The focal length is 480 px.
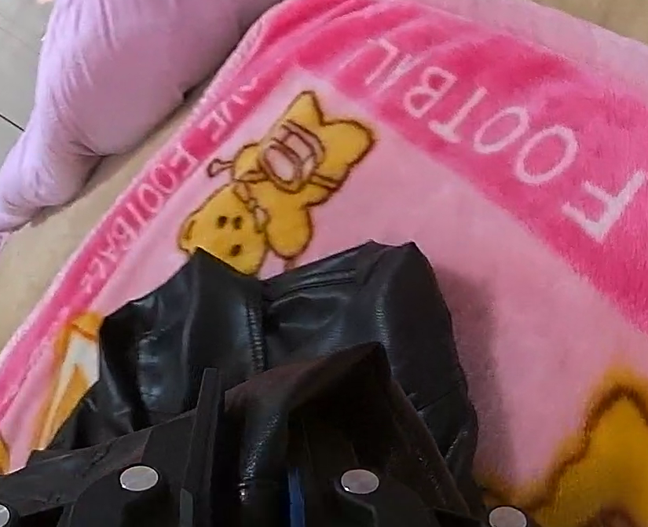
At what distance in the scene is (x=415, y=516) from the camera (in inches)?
2.84

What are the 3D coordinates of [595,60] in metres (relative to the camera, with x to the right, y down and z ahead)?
(0.172, -0.122, 0.244)

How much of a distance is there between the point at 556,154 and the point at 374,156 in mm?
135

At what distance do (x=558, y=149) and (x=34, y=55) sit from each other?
261.5 cm

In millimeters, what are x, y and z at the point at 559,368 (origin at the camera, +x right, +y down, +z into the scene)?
(105, 45, 190)

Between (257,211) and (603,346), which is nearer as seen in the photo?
(603,346)

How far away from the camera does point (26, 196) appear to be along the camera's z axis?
952 millimetres

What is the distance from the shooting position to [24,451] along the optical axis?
0.49m

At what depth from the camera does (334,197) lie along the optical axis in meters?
0.34

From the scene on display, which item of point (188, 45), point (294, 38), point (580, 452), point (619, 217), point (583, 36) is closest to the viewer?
point (580, 452)

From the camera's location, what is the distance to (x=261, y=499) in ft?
0.28

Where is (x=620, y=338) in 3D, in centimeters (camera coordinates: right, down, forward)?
(12.8, 3.1, 17.5)

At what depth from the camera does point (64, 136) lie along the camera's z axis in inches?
28.82

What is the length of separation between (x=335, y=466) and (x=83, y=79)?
72.7cm

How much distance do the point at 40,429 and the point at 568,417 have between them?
55.9cm

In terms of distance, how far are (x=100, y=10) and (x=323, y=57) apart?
1.199 feet

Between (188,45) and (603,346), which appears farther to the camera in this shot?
(188,45)

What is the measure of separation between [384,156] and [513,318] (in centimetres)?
15.7

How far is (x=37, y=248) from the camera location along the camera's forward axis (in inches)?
38.75

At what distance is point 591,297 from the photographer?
0.633 ft

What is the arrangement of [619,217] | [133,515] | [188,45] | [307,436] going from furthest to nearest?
[188,45] > [619,217] > [307,436] > [133,515]

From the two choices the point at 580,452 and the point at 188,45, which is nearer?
the point at 580,452

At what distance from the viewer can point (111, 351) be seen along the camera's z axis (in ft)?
1.18
